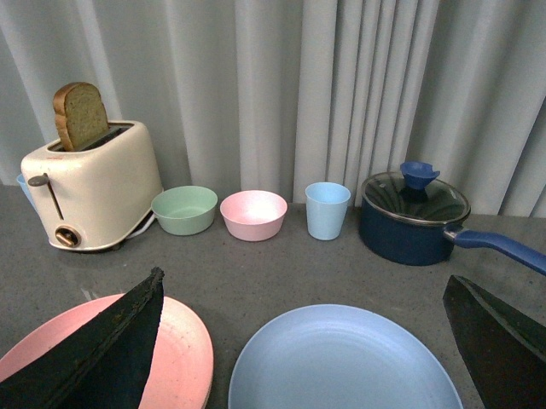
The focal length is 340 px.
more distant of the dark blue lidded pot at (413,218) / the light blue plate at (342,362): The dark blue lidded pot.
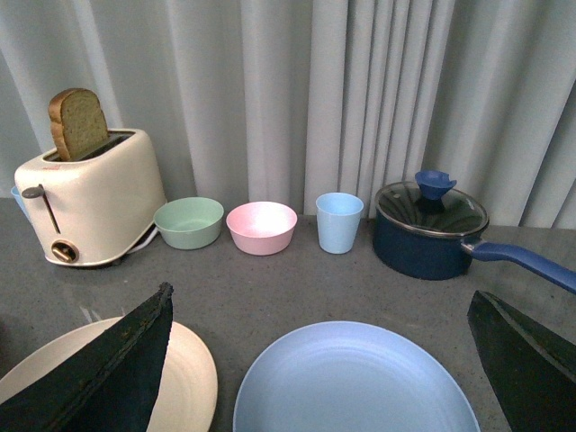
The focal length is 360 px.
more distant of the cream plate at (194,377) / the lidded pot at (430,229): The lidded pot.
